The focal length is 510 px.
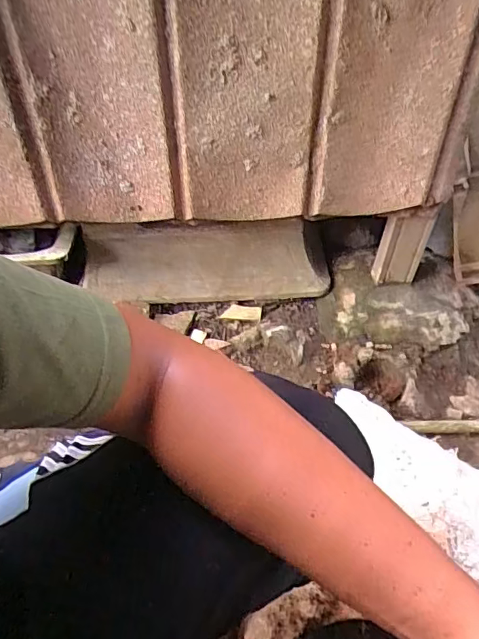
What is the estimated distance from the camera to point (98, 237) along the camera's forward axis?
959mm

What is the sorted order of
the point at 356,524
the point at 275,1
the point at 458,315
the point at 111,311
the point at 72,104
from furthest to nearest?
1. the point at 458,315
2. the point at 72,104
3. the point at 275,1
4. the point at 111,311
5. the point at 356,524

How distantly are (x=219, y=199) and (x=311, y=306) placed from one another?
337mm

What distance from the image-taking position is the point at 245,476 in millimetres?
329

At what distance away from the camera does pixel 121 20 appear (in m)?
0.609

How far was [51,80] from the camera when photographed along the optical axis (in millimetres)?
659

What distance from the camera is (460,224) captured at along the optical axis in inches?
36.01

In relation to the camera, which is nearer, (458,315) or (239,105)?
(239,105)

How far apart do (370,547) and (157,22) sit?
1.991 feet

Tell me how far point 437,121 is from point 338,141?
13.4 centimetres

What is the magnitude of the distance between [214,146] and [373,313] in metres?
0.450

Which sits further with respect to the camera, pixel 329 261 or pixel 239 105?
pixel 329 261

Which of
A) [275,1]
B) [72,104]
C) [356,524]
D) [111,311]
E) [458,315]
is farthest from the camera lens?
[458,315]

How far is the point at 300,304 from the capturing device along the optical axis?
101.3cm

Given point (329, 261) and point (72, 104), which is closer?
point (72, 104)

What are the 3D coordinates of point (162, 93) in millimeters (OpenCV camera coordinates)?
(-101, -295, 662)

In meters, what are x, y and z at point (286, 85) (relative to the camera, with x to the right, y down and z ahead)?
(0.060, -0.297, 0.641)

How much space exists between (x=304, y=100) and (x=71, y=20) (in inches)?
11.97

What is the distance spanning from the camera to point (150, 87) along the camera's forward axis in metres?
0.655

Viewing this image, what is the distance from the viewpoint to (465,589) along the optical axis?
0.914 feet

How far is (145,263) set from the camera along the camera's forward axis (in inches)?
39.54

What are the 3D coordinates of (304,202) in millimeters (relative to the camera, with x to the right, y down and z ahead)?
(99, -177, 764)

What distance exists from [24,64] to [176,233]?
0.390 meters
